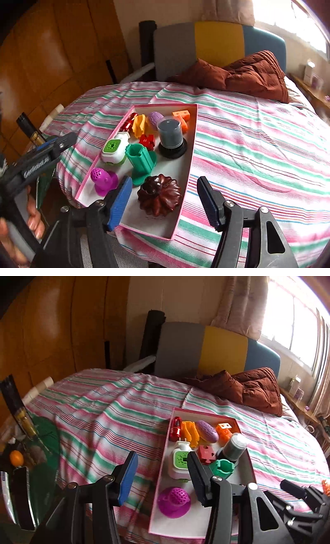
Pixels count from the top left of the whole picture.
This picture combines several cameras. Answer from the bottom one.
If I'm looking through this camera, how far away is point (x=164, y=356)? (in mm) 986 millimetres.
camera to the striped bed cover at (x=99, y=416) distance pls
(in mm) 313 millimetres.
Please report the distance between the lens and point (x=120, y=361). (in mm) 1293 millimetres.
